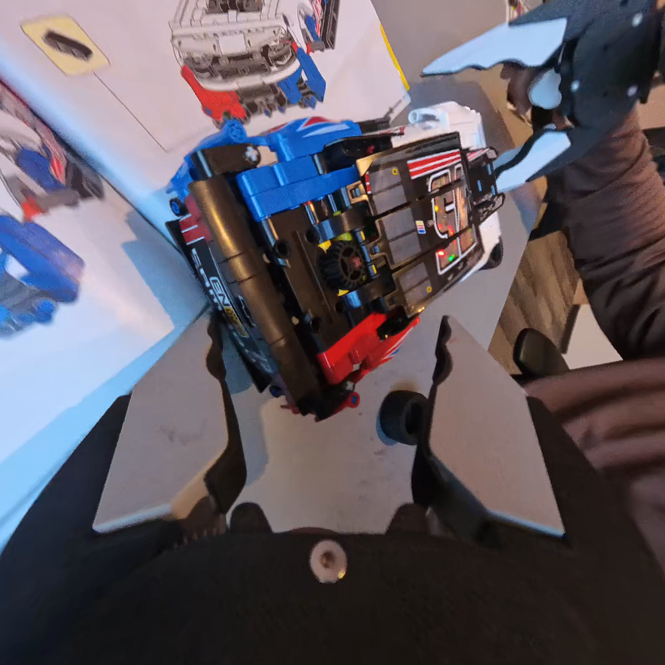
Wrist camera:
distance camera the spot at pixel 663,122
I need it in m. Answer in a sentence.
The spot at pixel 663,122 appears at a camera distance of 3.198 m.
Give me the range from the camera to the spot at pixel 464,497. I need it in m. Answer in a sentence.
The depth at the spot at pixel 464,497 is 0.062 m.
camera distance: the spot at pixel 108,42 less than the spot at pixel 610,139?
yes
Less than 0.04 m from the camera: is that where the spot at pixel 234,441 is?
no
